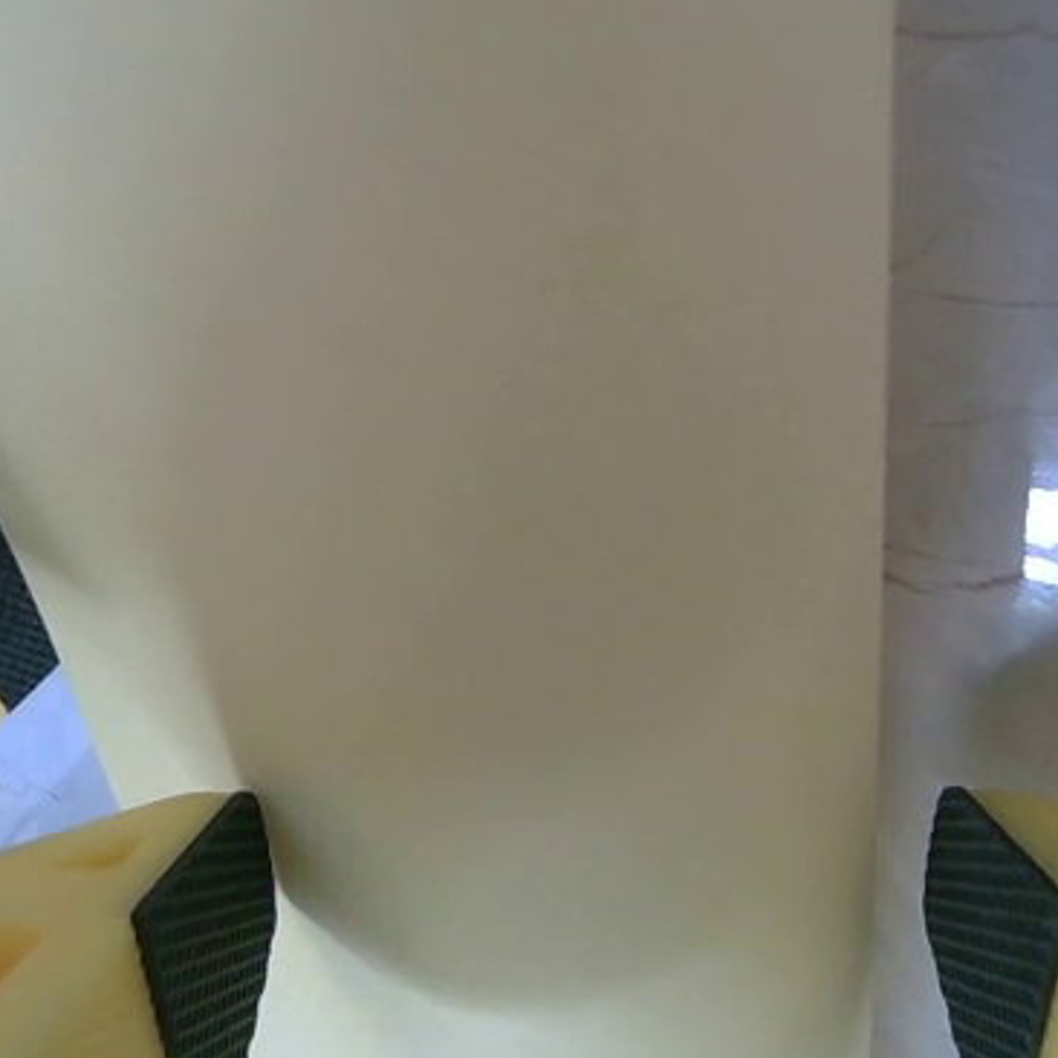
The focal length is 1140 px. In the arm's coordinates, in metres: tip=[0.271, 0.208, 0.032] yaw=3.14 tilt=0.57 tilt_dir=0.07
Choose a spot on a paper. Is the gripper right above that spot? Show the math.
Paper: pixel (478, 302)
Going straight down, the gripper lands at: (597, 848)
Gap right in the picture ≈ -0.009 m
Gap up in the picture ≈ 0.045 m
Picture right, in the arm's axes = (cos(yaw), sin(yaw)) = (cos(3.14), sin(3.14)) = (-1.000, 0.002)
Picture up, in the arm's axes = (-sin(yaw), cos(yaw)) = (-0.002, -1.000)
Move = gap right × picture right + gap up × picture up = -0.009 × (-1.000, 0.002) + 0.045 × (-0.002, -1.000) = (0.009, -0.045) m
Goal = tip + move = (0.271, 0.208) + (0.009, -0.045) = (0.280, 0.163) m
Distance to move = √(0.009² + (-0.045)²) = 0.046 m
Lined up (within 0.02 m)? 0.046 ≥ 0.02, so no
